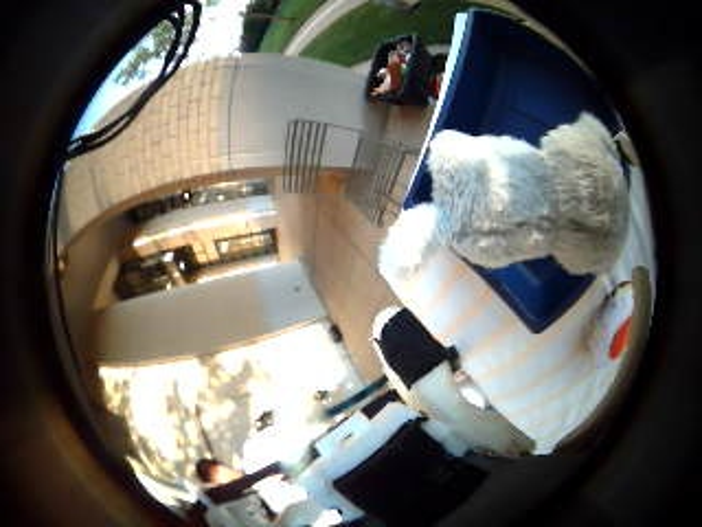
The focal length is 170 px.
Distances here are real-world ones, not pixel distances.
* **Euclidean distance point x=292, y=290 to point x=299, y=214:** 1.8 metres.
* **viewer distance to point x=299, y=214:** 3.7 metres.
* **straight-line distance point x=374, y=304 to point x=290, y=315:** 2.1 metres.
